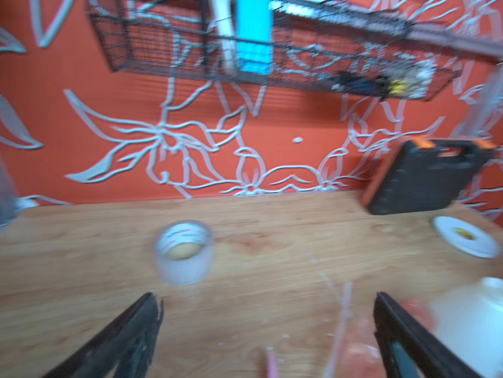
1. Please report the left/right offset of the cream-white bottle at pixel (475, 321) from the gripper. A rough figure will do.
21 centimetres to the right
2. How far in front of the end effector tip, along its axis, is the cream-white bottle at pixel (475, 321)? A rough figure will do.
7 centimetres
